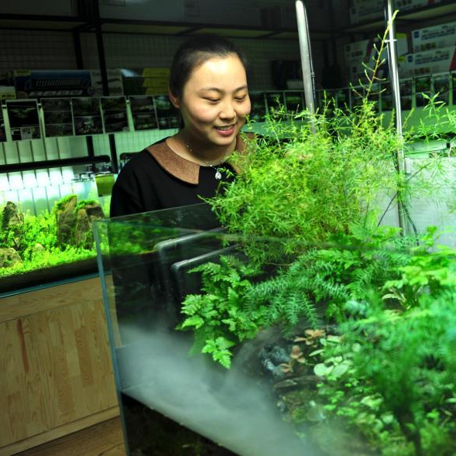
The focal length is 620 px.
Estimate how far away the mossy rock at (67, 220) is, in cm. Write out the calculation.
Edges: (67, 196), (62, 246)
Real span: about 23.5 cm
Span in pixels = sqrt((67 - 62)^2 + (246 - 196)^2) = 50 px
Depth = focal length * real span / span in pixels = 620 * 23.5 / 50 = 291.4 cm
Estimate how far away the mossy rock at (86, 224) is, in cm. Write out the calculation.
Edges: (93, 201), (84, 248)
Real span: about 22.5 cm
Span in pixels = sqrt((93 - 84)^2 + (248 - 201)^2) = 48 px
Depth = focal length * real span / span in pixels = 620 * 22.5 / 48 = 290.6 cm
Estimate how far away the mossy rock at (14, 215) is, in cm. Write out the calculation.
Edges: (12, 201), (12, 229)
Real span: about 12.0 cm
Span in pixels = 229 - 201 = 28 px
Depth = focal length * real span / span in pixels = 620 * 12.0 / 28 = 265.7 cm
